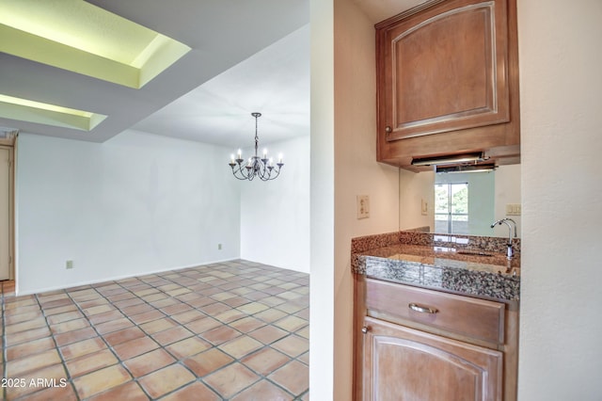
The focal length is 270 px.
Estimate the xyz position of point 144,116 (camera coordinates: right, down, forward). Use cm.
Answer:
(-171, -92, 296)

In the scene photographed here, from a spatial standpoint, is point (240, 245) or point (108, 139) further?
point (240, 245)

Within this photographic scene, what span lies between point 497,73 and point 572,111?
16.9 inches

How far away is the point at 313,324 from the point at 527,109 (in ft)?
3.93

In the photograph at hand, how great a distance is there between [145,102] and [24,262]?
3.10m

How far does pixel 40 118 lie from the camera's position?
3252mm

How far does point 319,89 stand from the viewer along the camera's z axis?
4.21 feet

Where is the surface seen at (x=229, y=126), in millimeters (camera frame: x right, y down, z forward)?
(-1084, -1127, 4141)

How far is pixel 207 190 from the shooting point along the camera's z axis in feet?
18.1

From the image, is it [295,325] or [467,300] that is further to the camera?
[295,325]

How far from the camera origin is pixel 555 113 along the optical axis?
2.80 feet

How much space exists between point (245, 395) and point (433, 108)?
6.62 ft

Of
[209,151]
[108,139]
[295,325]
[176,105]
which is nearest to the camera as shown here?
[295,325]

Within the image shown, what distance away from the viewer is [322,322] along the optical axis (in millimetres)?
1263

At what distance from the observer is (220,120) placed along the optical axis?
12.6ft

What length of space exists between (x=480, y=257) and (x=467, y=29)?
1073 mm

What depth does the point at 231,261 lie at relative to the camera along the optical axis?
5.77 m

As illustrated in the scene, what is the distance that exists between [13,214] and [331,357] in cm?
579

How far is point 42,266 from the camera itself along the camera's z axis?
12.5 feet

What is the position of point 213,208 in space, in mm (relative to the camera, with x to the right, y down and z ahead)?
(-1801, 166, 5617)

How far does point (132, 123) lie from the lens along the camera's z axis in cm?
324

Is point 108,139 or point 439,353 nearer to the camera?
point 439,353

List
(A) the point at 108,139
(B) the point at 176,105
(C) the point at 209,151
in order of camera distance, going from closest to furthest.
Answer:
(B) the point at 176,105, (A) the point at 108,139, (C) the point at 209,151
